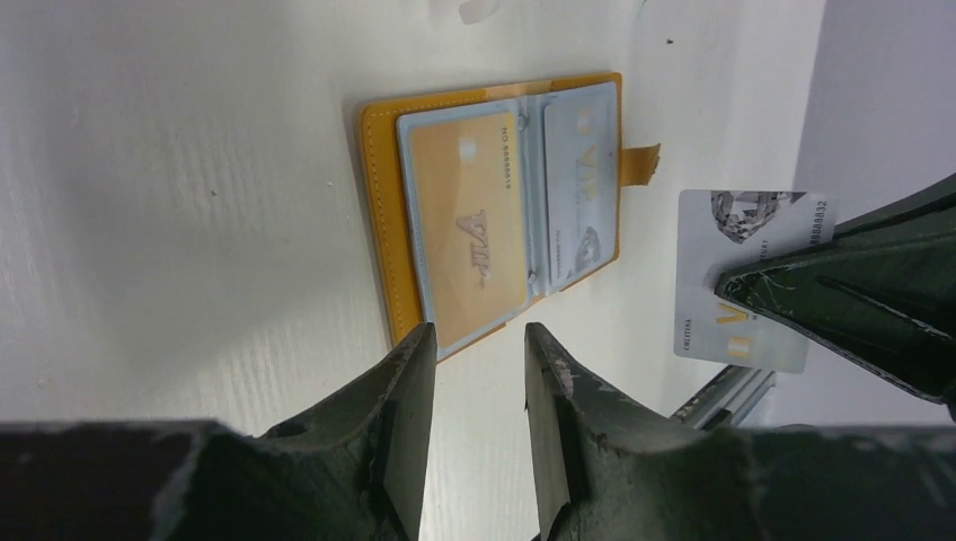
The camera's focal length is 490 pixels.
- Tell me whether the grey VIP card near (582, 112) is left or right of the end effector. Tell me briefly.
- For alignment with the grey VIP card near (582, 112), the direction of travel is right.
- Tell me whether the jaws would still fall short of the grey VIP card near (582, 112) once pushed 9 centimetres along their axis. Write 1 for yes and 0 for no.
- 1
- how far ahead along the gripper direction is the gold card near (466, 162)
A rough figure will do. Tell me briefly.
- The approach depth from the fingertips to the gold card near (466, 162) is about 7 centimetres.
